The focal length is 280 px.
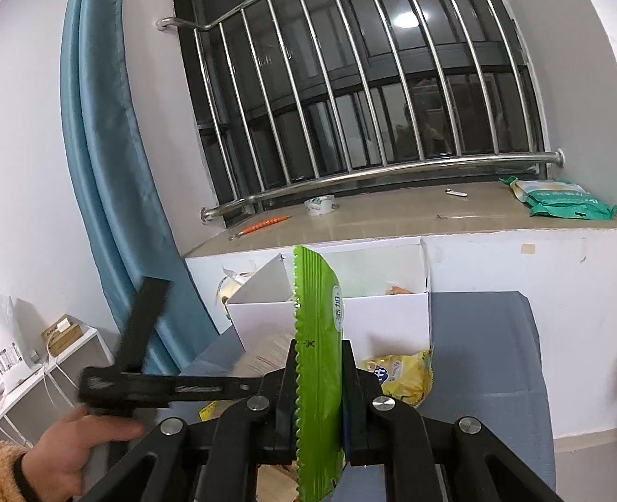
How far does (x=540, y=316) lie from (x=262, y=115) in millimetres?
1129

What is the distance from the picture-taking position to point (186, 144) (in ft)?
2.989

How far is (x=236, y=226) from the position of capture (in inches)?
42.24

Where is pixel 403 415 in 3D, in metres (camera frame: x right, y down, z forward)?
(0.026, 0.045, 0.064)

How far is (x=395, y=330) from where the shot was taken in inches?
12.57

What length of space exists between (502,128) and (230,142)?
1047mm

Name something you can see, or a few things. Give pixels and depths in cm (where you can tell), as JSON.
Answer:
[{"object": "barred window", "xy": [368, 88]}, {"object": "flat glossy green packet", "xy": [318, 372], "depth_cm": 7.6}, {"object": "white cardboard box", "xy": [386, 317], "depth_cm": 31.6}]

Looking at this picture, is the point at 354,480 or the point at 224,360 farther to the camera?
the point at 224,360

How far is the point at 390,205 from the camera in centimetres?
74.9

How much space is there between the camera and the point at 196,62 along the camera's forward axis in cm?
93.7

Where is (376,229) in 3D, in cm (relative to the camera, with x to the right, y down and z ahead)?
(14.0, -4.4, 56.8)

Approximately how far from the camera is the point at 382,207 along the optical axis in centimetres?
76.4

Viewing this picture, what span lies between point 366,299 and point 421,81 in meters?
0.822

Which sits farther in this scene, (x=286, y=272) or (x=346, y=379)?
(x=286, y=272)

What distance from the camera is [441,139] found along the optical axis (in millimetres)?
802

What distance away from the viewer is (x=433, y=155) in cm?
83.1

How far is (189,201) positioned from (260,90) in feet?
1.670

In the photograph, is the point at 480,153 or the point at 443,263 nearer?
the point at 443,263
